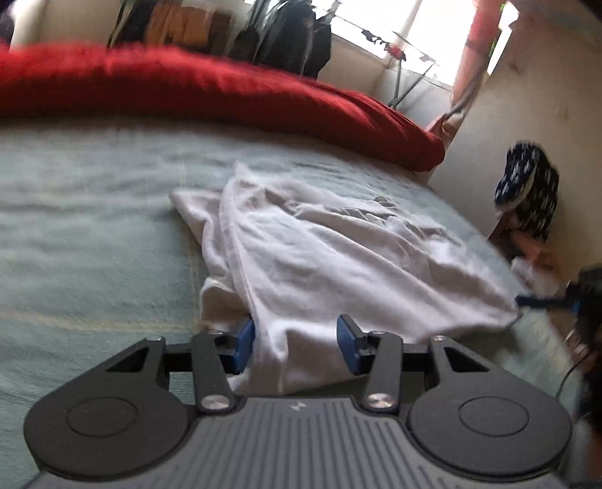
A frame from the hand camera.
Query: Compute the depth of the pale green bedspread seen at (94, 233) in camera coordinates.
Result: The pale green bedspread seen at (94, 233) sits about 180 mm away.
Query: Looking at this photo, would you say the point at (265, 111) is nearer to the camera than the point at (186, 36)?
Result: Yes.
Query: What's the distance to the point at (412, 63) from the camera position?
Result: That's 1920 mm.
